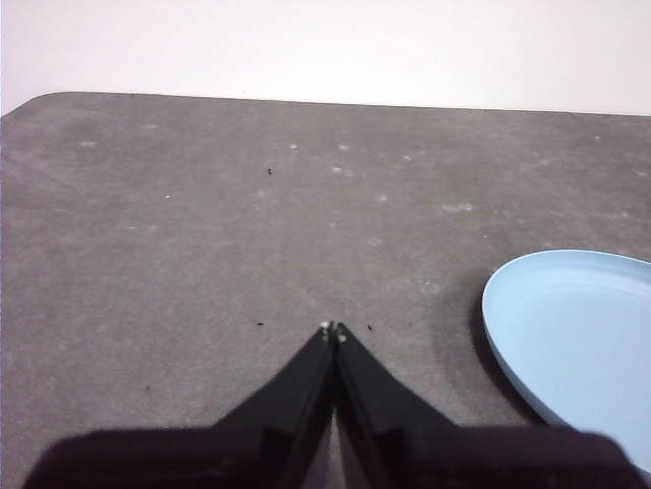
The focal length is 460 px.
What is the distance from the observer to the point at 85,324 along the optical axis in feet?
0.968

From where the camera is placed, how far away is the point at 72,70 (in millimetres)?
700

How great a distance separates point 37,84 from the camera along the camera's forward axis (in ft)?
2.309

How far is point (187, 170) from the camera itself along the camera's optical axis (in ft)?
1.646

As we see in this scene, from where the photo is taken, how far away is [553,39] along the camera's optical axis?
0.740 meters

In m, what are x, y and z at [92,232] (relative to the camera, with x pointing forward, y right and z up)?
(0.384, -0.199, 0.011)

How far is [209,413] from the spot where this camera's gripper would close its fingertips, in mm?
146

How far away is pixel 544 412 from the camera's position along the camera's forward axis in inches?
9.52

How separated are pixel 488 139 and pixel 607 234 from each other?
256 millimetres

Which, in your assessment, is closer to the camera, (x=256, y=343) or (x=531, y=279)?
(x=256, y=343)

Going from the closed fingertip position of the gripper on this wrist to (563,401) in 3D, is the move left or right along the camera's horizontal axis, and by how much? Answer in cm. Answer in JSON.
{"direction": "right", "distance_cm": 13.3}

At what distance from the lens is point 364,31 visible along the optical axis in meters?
0.710

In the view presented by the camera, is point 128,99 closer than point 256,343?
No

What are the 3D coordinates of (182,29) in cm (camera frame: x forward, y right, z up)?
(68.5, -22.2, 31.9)

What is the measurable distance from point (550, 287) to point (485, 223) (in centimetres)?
11.8

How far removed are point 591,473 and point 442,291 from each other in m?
0.306

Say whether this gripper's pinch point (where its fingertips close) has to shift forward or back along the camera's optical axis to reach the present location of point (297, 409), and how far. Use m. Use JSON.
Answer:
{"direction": "back", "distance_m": 0.049}

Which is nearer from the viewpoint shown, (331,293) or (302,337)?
(302,337)

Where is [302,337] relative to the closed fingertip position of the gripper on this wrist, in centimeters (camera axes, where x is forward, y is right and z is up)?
(16.7, -2.0, -3.3)

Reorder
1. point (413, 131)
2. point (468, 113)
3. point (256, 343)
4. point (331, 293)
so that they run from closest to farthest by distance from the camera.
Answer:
point (256, 343) → point (331, 293) → point (413, 131) → point (468, 113)

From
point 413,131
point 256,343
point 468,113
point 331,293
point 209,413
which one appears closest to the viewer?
point 209,413

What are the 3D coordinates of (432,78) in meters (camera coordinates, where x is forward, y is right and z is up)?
(0.760, 0.163, 0.273)

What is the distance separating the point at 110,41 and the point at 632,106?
34.16 inches

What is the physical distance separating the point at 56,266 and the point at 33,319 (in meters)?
0.058

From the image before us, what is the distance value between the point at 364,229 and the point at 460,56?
46.6 centimetres

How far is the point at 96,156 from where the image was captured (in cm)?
51.3

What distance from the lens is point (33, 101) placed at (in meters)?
0.661
